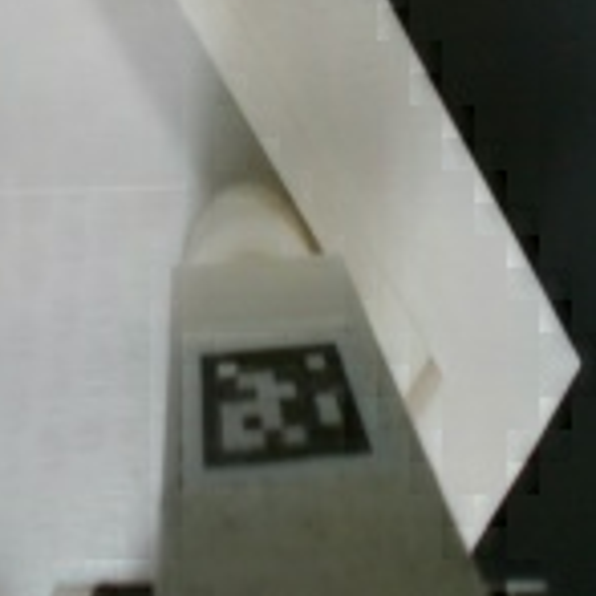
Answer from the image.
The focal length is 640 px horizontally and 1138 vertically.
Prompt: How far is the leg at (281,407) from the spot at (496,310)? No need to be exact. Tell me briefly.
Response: Best guess: 63 millimeters.

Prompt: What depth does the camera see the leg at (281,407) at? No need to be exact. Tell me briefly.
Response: 81 millimeters or so.

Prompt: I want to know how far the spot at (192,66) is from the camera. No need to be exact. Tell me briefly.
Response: 141 millimeters.

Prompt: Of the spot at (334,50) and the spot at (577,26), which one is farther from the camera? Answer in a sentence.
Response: The spot at (577,26) lies farther out.

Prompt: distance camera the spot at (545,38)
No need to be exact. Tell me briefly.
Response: Roughly 149 millimeters from the viewpoint.

